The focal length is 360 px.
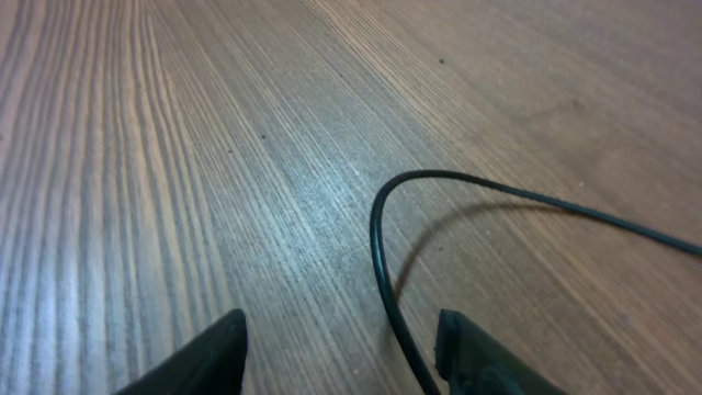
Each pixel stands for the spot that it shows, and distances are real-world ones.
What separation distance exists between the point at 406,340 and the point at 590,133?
16.3cm

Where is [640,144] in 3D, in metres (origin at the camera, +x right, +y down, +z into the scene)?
(0.161, -0.029, 0.194)

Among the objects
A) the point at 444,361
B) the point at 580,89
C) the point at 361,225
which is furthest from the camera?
the point at 580,89

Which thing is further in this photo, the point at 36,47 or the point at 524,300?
the point at 36,47

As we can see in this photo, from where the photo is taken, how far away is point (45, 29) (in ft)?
0.860

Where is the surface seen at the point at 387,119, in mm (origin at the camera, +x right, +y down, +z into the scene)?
(23, -44, 203)

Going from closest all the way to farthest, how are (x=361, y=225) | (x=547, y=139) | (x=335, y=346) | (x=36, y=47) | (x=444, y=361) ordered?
1. (x=444, y=361)
2. (x=335, y=346)
3. (x=361, y=225)
4. (x=547, y=139)
5. (x=36, y=47)

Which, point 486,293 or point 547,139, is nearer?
point 486,293

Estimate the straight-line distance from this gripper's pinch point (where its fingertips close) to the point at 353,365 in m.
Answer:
0.037

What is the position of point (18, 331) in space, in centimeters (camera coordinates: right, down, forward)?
(-12.0, 4.9, 12.9)

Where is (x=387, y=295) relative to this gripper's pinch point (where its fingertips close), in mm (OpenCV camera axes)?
(16, 3, 43)

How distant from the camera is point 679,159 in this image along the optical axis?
7.38 inches

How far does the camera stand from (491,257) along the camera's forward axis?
15.0cm

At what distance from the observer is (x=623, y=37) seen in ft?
0.871

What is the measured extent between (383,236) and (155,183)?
113 millimetres

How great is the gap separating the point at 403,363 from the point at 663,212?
14.5cm

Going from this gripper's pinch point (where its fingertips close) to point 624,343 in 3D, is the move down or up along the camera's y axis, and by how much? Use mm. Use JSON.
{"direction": "down", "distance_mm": 19}

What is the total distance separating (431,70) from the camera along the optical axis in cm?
23.4

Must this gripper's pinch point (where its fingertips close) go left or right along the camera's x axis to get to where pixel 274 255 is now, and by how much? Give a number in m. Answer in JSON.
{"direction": "left", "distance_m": 0.030}

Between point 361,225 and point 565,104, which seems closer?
point 361,225

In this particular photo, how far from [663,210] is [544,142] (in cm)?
6.1

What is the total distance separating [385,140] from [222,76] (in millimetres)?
117

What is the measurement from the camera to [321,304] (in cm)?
13.7

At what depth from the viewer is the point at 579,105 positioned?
214 mm

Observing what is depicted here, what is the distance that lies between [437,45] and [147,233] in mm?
220

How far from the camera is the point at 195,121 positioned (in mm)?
201

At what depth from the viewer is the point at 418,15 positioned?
0.281 metres
